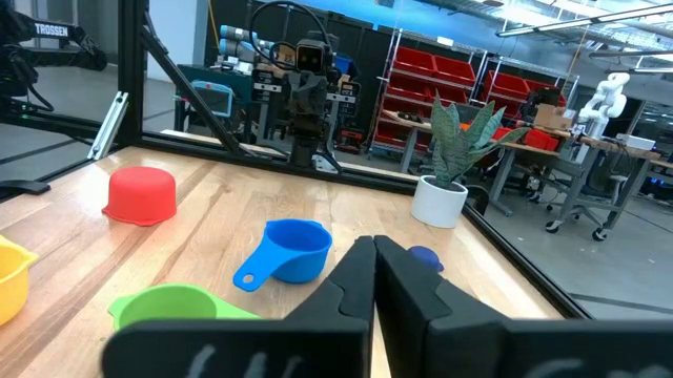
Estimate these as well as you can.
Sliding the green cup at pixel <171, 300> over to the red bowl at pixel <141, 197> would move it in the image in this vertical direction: up.
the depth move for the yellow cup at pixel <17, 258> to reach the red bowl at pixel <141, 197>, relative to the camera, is farther
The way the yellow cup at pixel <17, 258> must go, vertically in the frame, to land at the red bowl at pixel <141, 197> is up.
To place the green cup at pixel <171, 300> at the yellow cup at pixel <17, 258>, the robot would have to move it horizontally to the left in the image.
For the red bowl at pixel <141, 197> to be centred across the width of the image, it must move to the right.
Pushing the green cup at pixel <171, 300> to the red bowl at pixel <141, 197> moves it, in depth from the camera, farther
